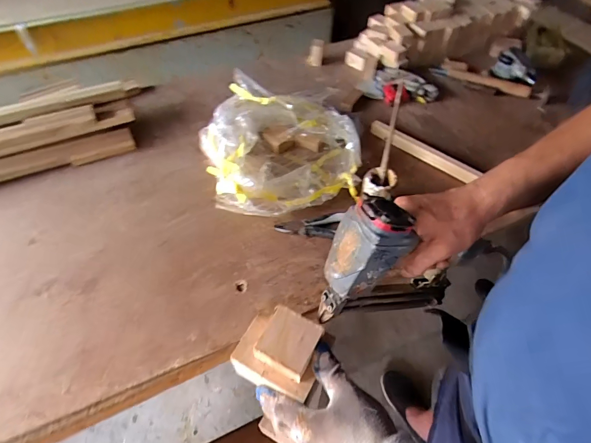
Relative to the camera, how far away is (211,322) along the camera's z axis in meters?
0.64

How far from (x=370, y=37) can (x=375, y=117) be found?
242 millimetres

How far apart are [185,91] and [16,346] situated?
27.43 inches

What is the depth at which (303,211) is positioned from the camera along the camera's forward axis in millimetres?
799

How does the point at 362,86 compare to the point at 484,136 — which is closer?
the point at 484,136

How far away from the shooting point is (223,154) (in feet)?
2.59

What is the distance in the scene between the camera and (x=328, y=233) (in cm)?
73.6

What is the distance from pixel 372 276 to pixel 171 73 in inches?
63.28

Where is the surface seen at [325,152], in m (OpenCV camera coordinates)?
(0.072, -0.164, 0.885)

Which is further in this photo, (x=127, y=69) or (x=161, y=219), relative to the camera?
(x=127, y=69)

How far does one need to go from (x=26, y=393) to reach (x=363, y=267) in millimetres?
561

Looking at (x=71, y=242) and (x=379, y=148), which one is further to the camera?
(x=379, y=148)

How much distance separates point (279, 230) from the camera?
2.476 ft

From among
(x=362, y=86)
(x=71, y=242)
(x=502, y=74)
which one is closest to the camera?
(x=71, y=242)

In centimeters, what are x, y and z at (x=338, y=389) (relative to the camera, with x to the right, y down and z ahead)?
(4.6, 18.0, 39.6)

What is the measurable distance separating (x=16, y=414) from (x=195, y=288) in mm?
309

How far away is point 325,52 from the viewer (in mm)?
1073

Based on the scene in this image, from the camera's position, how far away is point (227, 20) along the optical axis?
5.323ft

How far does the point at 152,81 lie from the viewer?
169.3 cm

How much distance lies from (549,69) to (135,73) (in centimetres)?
154.8

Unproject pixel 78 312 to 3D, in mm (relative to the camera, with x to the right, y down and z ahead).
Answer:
(-378, 159, 648)

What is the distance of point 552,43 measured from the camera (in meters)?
1.07

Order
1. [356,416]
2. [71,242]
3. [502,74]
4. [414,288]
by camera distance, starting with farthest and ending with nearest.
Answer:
1. [502,74]
2. [71,242]
3. [414,288]
4. [356,416]
